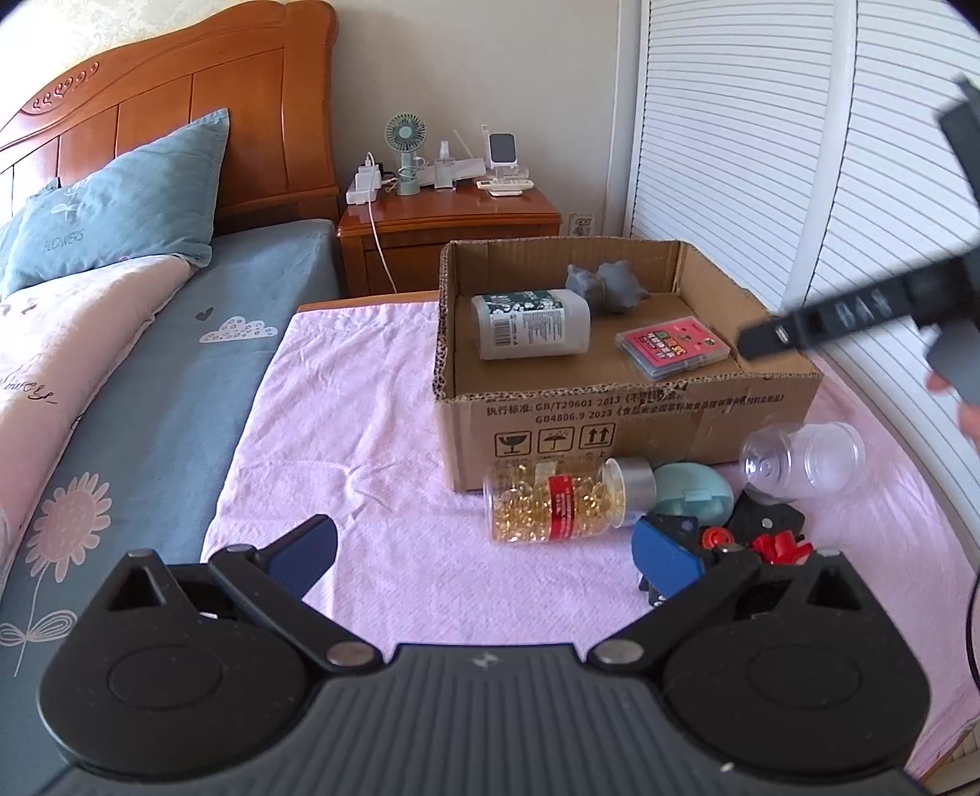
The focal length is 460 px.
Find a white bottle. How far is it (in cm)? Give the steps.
Position in the image: (529, 324)
Edge pixels: (477, 328), (590, 320)
Size in the image = sqrt((590 - 477)**2 + (328 - 320)**2) = 113 px
Physical size ~ 8.3 cm
Depth = focal length * physical size / size in the image = 460 * 8.3 / 113 = 33.8 cm
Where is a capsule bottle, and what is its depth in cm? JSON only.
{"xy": [564, 499], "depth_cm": 22.5}
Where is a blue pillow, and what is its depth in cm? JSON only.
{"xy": [123, 202], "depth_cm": 66.1}
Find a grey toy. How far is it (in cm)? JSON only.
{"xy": [604, 284], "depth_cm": 39.0}
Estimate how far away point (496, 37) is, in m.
0.918
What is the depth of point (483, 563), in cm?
24.1
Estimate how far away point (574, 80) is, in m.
1.018
